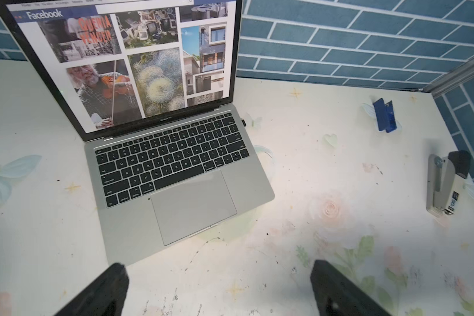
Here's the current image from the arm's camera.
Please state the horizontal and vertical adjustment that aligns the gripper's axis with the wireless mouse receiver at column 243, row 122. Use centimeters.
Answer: The sideways and vertical offset from the gripper's axis to the wireless mouse receiver at column 243, row 122 is 5.3 cm to the right and 5.1 cm down.
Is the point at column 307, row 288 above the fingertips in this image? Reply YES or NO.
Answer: NO.
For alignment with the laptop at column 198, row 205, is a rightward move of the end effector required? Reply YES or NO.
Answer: NO.
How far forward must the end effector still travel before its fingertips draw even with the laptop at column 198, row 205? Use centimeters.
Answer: Moving straight along its axis, the tool tip reaches the level of the laptop at column 198, row 205 after 21.6 cm.
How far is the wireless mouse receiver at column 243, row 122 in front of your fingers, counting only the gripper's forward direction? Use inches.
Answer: The along-axis distance from the fingertips to the wireless mouse receiver at column 243, row 122 works out to 13.9 in.
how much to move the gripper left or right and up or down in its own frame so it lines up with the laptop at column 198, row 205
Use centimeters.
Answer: To center the laptop at column 198, row 205 on the tool axis, the gripper moves 4.0 cm to the left and 15.2 cm down.
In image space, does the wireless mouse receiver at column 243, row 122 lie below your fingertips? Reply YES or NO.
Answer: NO.
